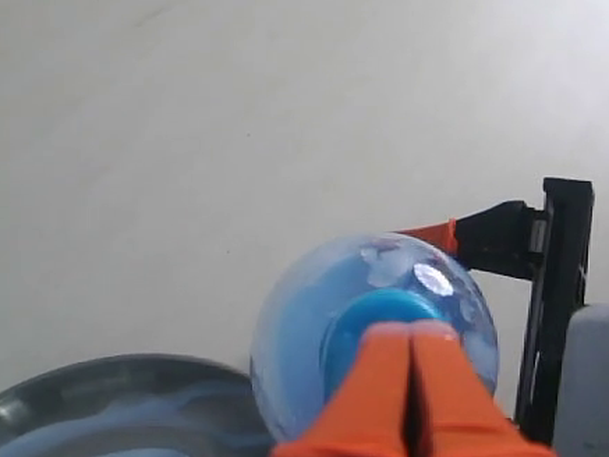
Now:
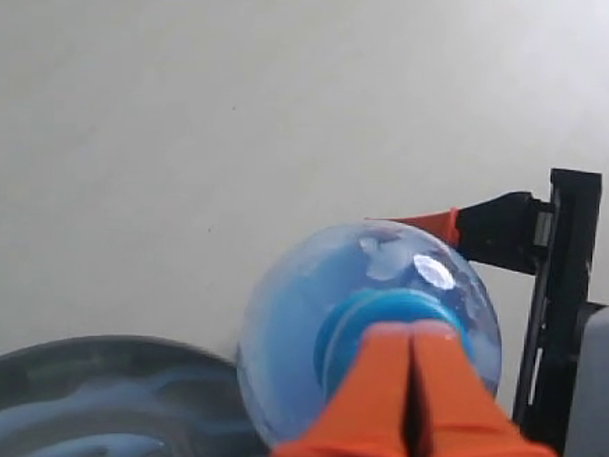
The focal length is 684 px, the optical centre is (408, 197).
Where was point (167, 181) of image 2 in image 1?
[187, 207]
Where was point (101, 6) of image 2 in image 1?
[120, 44]
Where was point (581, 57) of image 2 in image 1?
[582, 71]
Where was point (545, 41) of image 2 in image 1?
[546, 56]
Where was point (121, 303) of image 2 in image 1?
[147, 323]
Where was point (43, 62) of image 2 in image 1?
[68, 99]
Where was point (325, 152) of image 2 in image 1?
[335, 173]
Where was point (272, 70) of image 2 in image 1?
[283, 97]
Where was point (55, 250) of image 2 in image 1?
[83, 275]
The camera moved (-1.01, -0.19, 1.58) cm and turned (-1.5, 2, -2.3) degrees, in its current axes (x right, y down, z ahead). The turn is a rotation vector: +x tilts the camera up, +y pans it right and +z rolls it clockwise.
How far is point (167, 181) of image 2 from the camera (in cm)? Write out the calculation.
Match in image 1: (187, 207)
Lens distortion: small
Without the rotation = (187, 207) rotated by (1.5, -2, 2.3) degrees = (160, 180)
Disparity in x = 160 − 167 = -7 px, too small to triangulate
Depth ≈ 39.1 cm
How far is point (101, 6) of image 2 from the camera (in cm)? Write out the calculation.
Match in image 1: (120, 44)
Lens distortion: small
Without the rotation = (120, 44) rotated by (1.5, -2, 2.3) degrees = (96, 10)
Disparity in x = 96 − 101 = -5 px, too small to triangulate
Depth ≈ 42.1 cm
